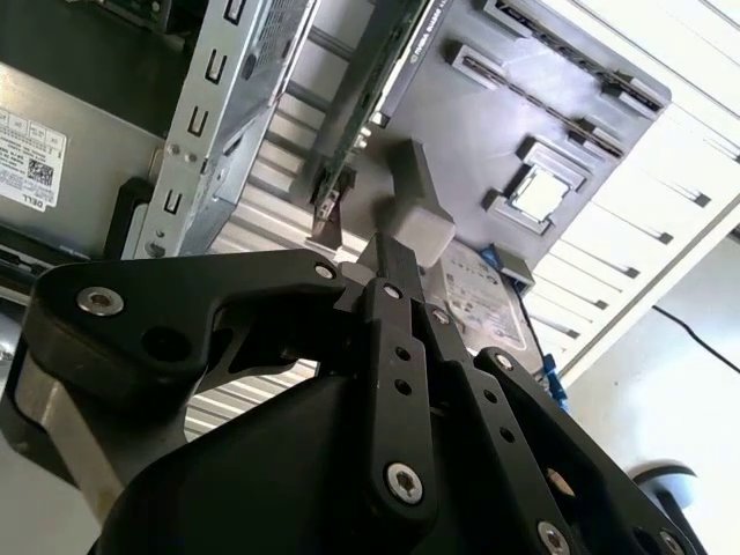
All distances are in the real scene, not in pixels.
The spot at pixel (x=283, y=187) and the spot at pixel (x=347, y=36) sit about 0.122 m from each other.
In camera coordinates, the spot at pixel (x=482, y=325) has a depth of 0.292 m.
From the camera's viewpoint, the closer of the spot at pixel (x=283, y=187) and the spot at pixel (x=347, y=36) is the spot at pixel (x=347, y=36).
